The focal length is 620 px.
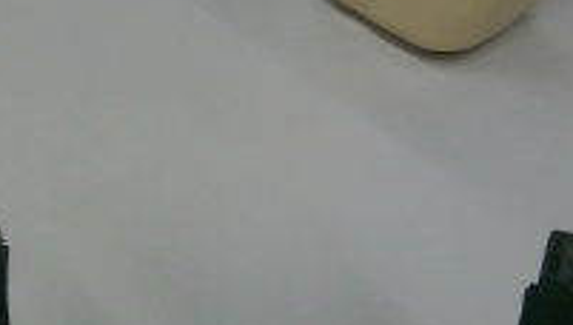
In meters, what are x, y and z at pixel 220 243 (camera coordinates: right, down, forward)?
(-0.021, 0.026, 0.196)

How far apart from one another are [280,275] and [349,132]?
0.072m

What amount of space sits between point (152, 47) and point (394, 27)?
4.02 inches

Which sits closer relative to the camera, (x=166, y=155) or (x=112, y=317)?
(x=112, y=317)

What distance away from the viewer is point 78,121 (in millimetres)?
225

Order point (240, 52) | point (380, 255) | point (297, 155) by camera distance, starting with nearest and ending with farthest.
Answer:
point (380, 255) → point (297, 155) → point (240, 52)

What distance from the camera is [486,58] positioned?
0.936ft

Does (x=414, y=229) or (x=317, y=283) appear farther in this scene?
(x=414, y=229)

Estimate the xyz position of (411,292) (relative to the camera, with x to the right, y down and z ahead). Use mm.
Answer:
(38, 40, 193)

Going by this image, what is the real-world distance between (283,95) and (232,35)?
44 millimetres

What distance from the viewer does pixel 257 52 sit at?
10.56 inches

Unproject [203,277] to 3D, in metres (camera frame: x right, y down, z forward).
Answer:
(-0.025, 0.035, 0.185)

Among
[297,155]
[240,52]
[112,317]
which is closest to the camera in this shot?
[112,317]

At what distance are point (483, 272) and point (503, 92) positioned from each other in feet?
0.312

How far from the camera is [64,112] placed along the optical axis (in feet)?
0.747

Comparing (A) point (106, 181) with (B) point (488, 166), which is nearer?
(A) point (106, 181)

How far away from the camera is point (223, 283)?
0.185 m

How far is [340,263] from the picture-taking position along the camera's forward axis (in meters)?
0.197

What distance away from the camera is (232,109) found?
241 mm

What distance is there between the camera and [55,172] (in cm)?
20.7

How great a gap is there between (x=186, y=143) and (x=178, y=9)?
0.086 m

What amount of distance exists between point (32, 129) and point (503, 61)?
0.648 ft

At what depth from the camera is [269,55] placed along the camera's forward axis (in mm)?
268
